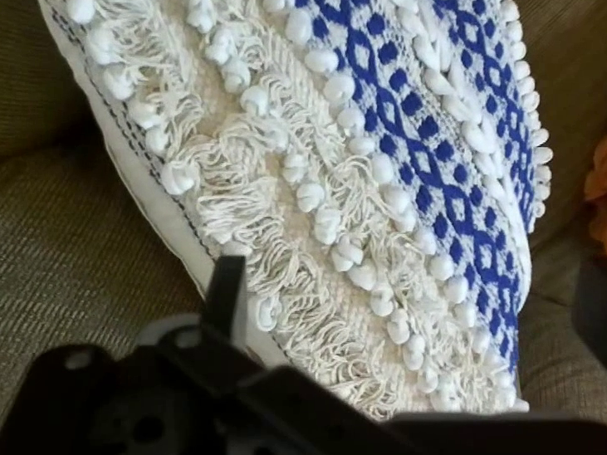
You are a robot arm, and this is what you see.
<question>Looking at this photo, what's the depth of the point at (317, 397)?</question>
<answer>About 0.092 m.</answer>
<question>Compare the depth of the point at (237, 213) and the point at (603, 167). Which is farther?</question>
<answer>The point at (603, 167).</answer>
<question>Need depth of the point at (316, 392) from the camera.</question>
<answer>About 0.093 m.</answer>
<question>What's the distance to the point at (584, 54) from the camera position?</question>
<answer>About 0.622 m.</answer>
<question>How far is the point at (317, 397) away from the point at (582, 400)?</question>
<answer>About 0.743 m.</answer>
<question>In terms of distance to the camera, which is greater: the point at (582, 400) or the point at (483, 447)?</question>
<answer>The point at (582, 400).</answer>
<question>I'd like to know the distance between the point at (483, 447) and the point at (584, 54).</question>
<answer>About 0.628 m.</answer>
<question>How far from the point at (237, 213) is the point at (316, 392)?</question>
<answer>About 0.228 m.</answer>
